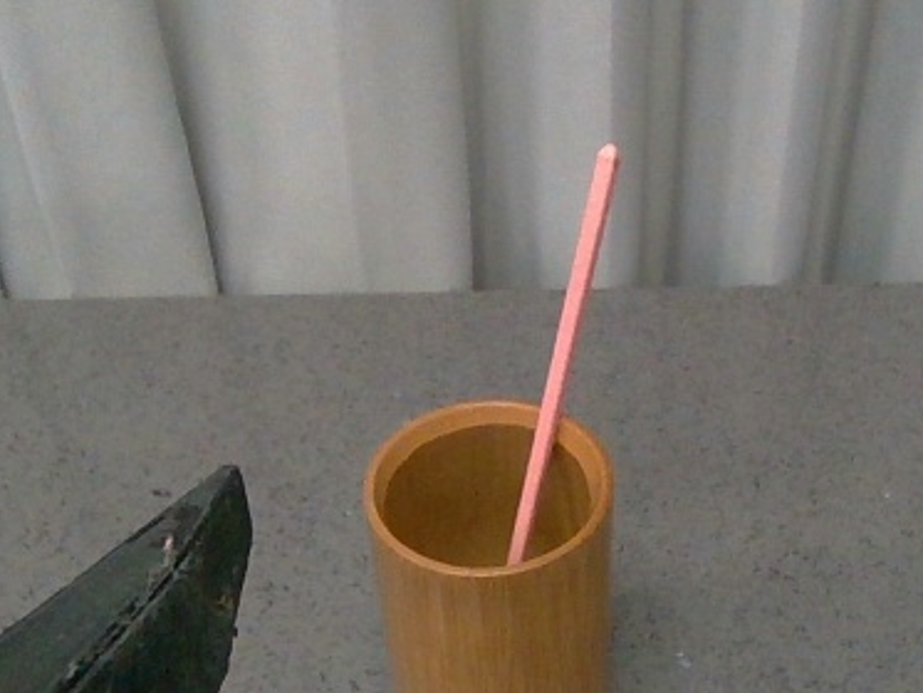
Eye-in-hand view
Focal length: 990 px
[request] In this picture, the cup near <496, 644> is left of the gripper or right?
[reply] left
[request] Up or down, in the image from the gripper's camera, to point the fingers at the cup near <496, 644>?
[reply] down
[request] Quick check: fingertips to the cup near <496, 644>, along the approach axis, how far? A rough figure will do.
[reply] 13 centimetres
